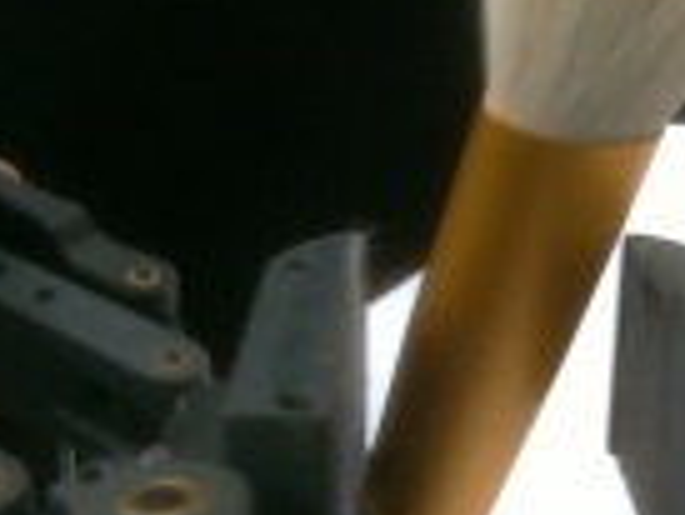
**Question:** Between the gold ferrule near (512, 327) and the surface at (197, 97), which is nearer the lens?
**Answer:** the gold ferrule near (512, 327)

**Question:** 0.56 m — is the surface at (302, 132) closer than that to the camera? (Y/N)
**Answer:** N

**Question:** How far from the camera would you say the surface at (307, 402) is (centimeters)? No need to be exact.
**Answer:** ~7 cm

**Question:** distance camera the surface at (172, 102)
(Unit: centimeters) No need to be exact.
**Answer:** ~122 cm

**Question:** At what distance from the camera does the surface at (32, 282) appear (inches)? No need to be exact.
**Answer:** ~6 in

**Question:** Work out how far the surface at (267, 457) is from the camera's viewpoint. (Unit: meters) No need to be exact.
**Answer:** ~0.07 m

